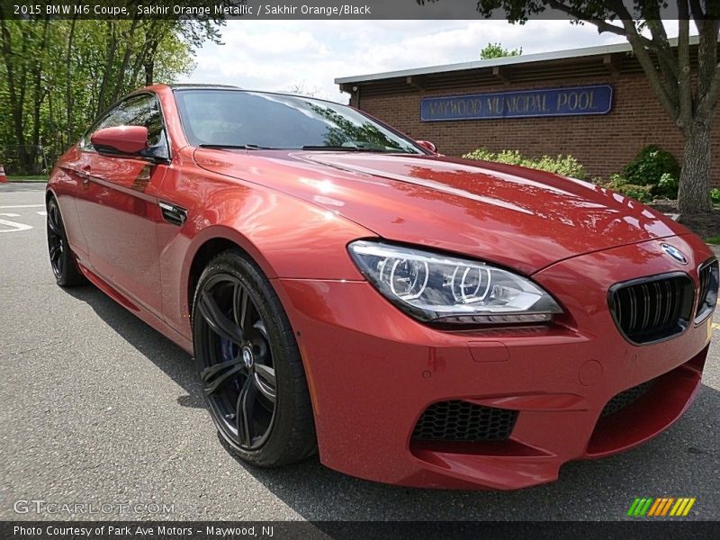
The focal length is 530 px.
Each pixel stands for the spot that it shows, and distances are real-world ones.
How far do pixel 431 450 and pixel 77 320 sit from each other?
283 cm

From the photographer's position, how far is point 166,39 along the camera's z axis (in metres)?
24.8

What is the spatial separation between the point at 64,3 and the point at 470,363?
2482cm

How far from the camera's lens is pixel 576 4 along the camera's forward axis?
7.80m

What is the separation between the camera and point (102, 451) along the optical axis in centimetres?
194

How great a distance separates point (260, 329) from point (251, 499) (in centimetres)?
54

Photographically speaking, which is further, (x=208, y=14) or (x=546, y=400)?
(x=208, y=14)

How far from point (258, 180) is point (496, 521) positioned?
1383 millimetres

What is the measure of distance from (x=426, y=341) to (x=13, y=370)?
7.65ft

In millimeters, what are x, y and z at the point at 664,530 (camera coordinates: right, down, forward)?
(905, 774, 1566)

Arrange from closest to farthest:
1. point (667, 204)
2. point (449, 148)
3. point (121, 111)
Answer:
1. point (121, 111)
2. point (667, 204)
3. point (449, 148)

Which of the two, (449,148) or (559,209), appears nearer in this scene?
(559,209)

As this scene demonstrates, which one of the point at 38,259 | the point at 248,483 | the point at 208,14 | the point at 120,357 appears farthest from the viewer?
the point at 208,14

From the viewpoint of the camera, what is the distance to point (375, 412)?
1411mm

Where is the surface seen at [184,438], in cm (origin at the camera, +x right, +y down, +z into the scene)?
(-68, 66, 205)

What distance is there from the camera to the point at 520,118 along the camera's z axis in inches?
523

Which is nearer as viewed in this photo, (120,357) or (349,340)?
(349,340)

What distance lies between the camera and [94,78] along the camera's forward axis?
28.3 meters

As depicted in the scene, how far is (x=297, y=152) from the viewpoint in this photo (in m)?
2.41

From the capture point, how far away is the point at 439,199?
1.73 metres

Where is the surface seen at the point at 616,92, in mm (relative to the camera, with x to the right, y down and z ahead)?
(5724, -3960, 11742)

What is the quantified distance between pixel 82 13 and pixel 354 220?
24.5 metres

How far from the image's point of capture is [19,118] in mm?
22141
